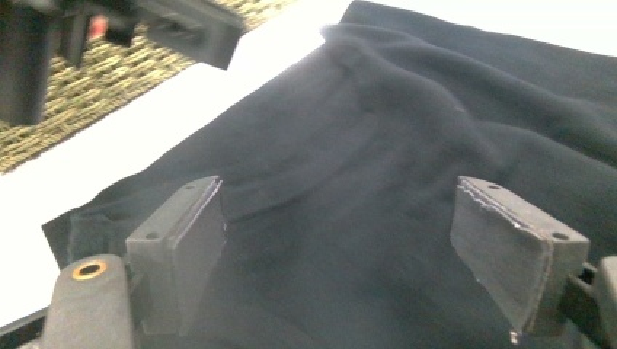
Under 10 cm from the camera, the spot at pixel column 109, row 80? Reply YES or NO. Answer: NO
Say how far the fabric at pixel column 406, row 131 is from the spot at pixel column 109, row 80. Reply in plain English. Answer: The segment joining the fabric at pixel column 406, row 131 and the spot at pixel column 109, row 80 has a length of 24.9 cm.
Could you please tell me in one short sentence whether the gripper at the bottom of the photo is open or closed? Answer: The gripper is open.
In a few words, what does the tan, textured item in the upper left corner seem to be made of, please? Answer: Woven straw or grass
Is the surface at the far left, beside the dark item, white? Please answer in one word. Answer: Yes
